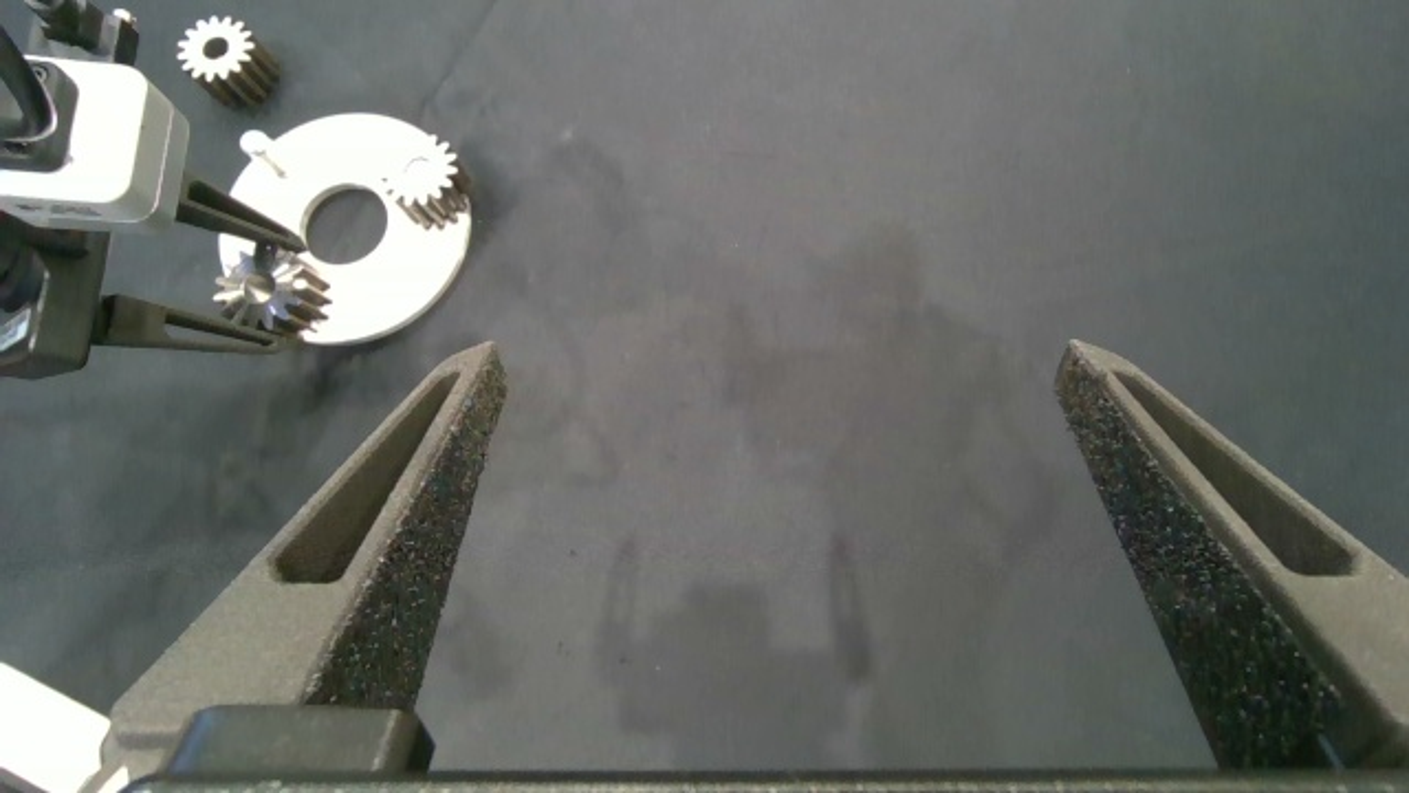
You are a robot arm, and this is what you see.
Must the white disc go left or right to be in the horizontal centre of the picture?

Right.

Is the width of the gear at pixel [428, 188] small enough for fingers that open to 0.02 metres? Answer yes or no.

No.

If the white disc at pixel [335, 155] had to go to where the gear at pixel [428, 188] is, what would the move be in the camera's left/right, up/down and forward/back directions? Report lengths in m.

0.064 metres right, 0.027 metres down, 0.025 metres back.

